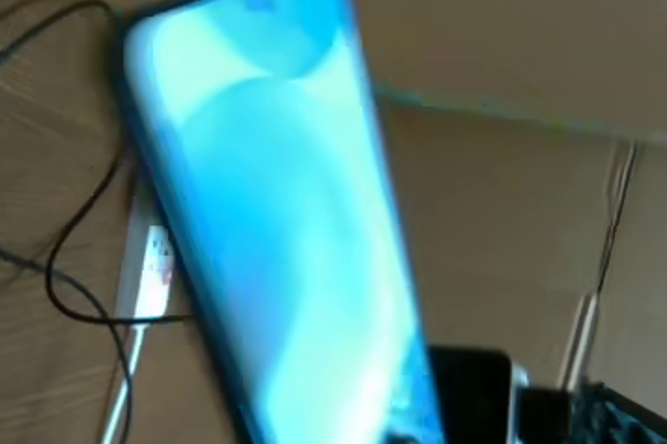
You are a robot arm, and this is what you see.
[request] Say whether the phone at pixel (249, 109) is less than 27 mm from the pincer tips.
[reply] nope
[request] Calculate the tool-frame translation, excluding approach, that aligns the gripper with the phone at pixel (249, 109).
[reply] right 2 mm / up 40 mm
